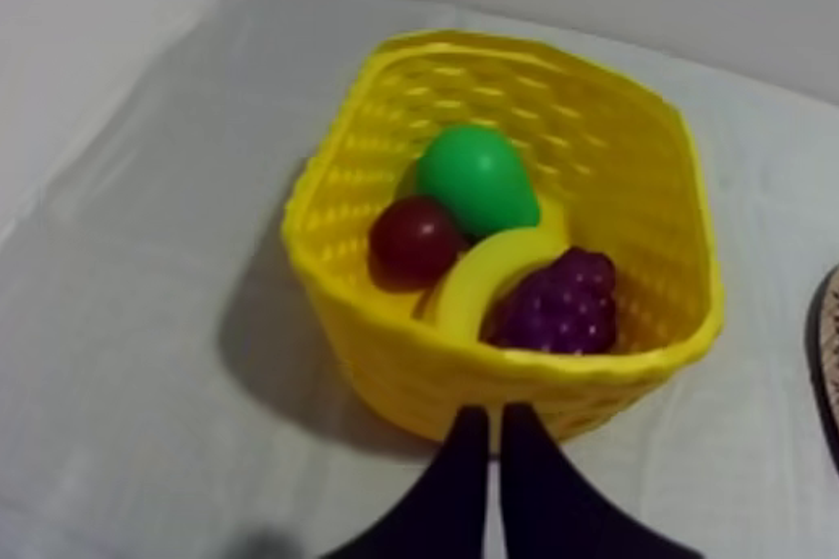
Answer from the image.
Which way should a wrist camera swing, left or right, to re-center its view from the small red fruit at (412, 238) to the grapes at (561, 305)?
Right.
To push the small red fruit at (412, 238) away from the grapes at (561, 305), should I put my hand on the left or right side of the small red fruit at (412, 238), as seen from the camera?
Right.
